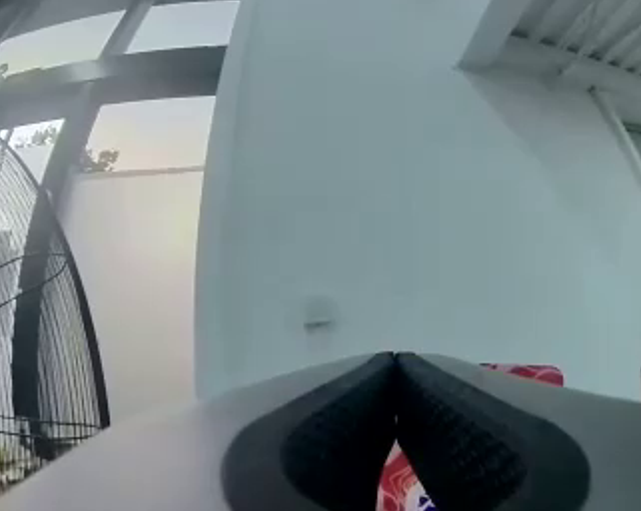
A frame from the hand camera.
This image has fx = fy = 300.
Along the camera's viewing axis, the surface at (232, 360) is 93.3 cm out.
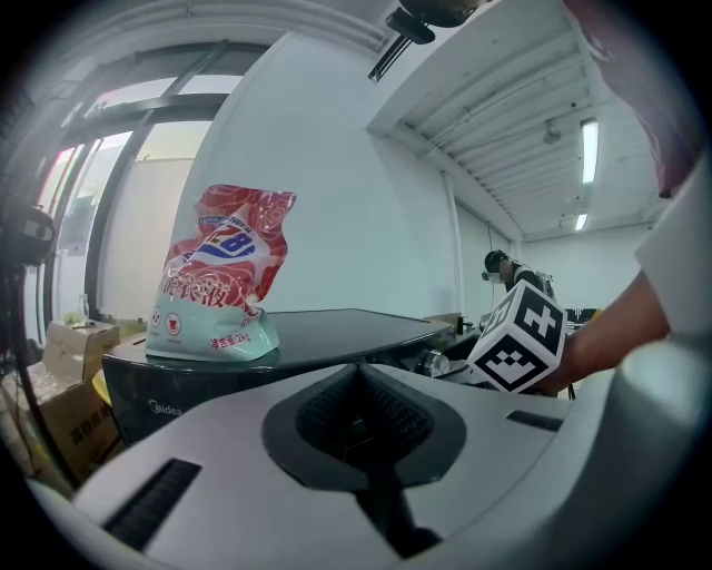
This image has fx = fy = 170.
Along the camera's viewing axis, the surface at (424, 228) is 148.6 cm out.
